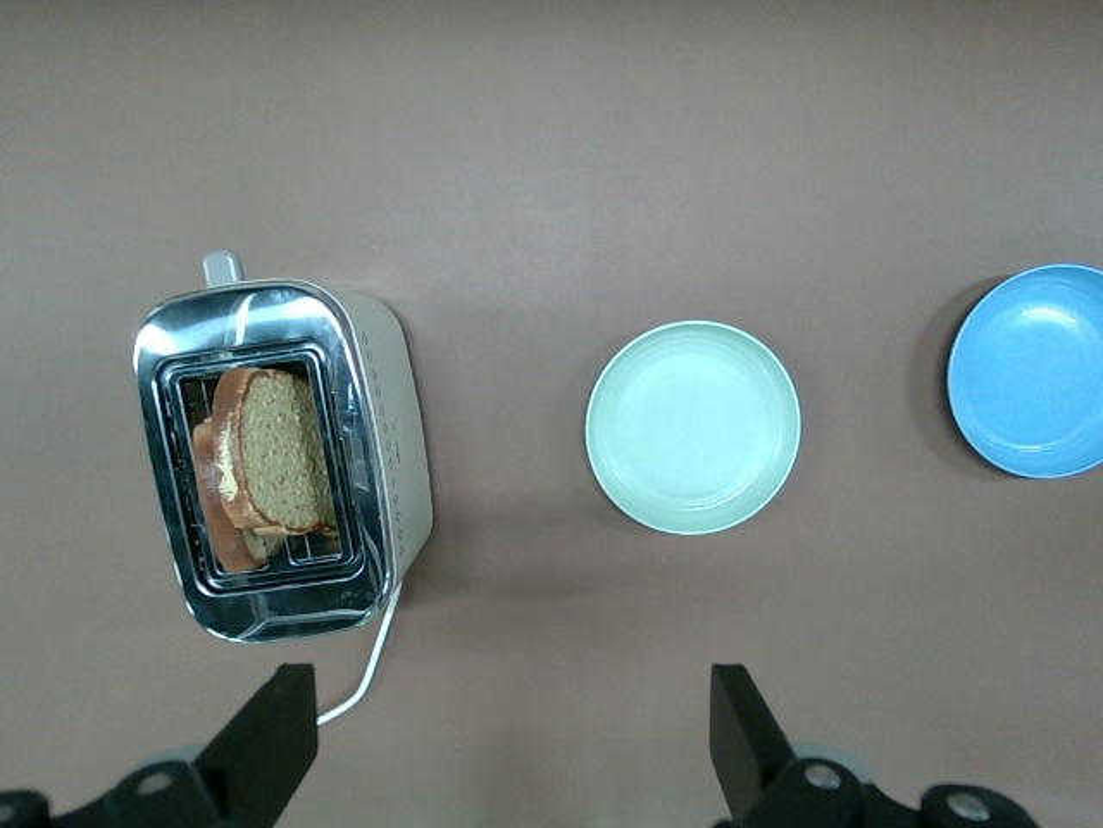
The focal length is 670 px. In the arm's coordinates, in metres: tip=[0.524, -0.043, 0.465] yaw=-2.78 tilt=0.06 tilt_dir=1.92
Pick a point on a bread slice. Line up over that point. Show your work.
Bread slice: at (269, 457)
Where the gripper would land: (547, 412)
Gap right in the picture ≈ -0.171 m
Gap up in the picture ≈ 0.003 m
Picture right, in the arm's axes = (cos(yaw), sin(yaw)) = (cos(-2.78), sin(-2.78)) = (-0.935, -0.354)
Picture up, in the arm's axes = (-sin(yaw), cos(yaw)) = (0.354, -0.935)
Move = gap right * picture right + gap up * picture up = -0.171 * (-0.935, -0.354) + 0.003 * (0.354, -0.935) = (0.161, 0.058) m
Target = tip + move = (0.524, -0.043) + (0.161, 0.058) = (0.685, 0.015) m
Distance to move = sqrt(0.161^2 + 0.058^2) = 0.171 m
Already lined up (within 0.02 m)? 0.171 >= 0.02, so no
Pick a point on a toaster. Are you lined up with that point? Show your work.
Toaster: at (331, 578)
Where the gripper would land: (547, 412)
Gap right in the picture ≈ -0.149 m
Gap up in the picture ≈ -0.090 m
Picture right, in the arm's axes = (cos(yaw), sin(yaw)) = (cos(-2.78), sin(-2.78)) = (-0.935, -0.354)
Picture up, in the arm's axes = (-sin(yaw), cos(yaw)) = (0.354, -0.935)
Move = gap right * picture right + gap up * picture up = -0.149 * (-0.935, -0.354) + (-0.090) * (0.354, -0.935) = (0.107, 0.137) m
Target = tip + move = (0.524, -0.043) + (0.107, 0.137) = (0.631, 0.094) m
Distance to move = sqrt(0.107^2 + 0.137^2) = 0.174 m
Lined up (within 0.02 m)? 0.174 >= 0.02, so no
